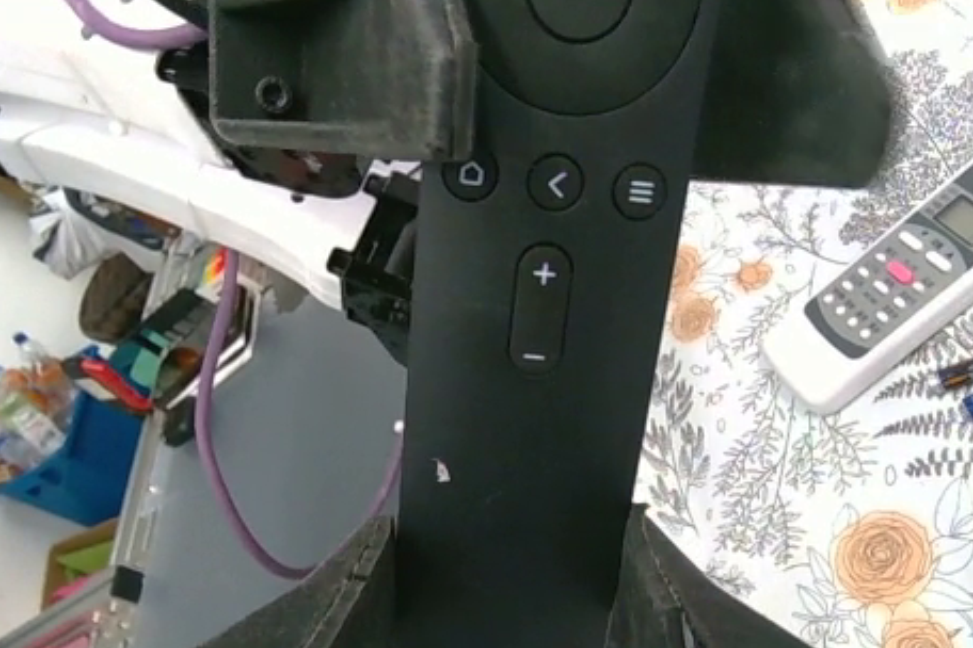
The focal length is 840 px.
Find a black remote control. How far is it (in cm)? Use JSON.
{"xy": [549, 235], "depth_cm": 11.9}
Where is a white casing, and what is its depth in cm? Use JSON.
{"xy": [824, 378], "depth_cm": 37.2}
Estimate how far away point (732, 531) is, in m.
0.386
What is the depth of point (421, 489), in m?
0.134
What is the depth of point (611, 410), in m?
0.130
